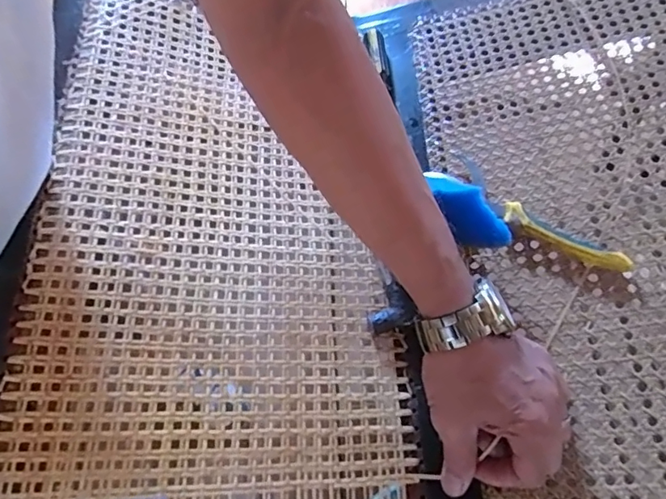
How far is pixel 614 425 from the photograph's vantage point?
0.377 m

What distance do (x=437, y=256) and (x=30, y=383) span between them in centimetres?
29.3

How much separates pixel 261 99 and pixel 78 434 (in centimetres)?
25.9

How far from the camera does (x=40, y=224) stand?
40.7 centimetres

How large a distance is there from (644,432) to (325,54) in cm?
34.6

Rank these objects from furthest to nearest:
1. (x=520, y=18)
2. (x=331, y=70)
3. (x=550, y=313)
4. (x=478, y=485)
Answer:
(x=520, y=18), (x=550, y=313), (x=478, y=485), (x=331, y=70)

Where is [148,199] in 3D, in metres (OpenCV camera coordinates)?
(-0.159, -0.043, 0.441)

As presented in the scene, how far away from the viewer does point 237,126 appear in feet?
1.658

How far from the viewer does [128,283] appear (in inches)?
15.92

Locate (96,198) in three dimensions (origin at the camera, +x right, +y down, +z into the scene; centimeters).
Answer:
(-19.7, -4.3, 42.8)

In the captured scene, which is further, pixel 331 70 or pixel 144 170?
pixel 144 170

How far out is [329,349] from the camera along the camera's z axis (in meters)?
0.423

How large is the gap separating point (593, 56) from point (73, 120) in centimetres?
50.2

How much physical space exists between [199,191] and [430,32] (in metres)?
0.325

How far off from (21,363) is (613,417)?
0.428 metres

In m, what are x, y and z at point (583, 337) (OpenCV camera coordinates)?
(0.199, 0.070, 0.406)

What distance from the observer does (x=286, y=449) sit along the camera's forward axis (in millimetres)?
385

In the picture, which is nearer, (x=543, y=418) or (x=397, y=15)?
(x=543, y=418)

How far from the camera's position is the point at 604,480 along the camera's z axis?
14.33 inches

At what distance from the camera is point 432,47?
0.573 meters

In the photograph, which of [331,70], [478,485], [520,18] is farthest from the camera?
[520,18]

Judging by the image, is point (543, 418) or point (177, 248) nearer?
point (543, 418)

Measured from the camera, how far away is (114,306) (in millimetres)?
394
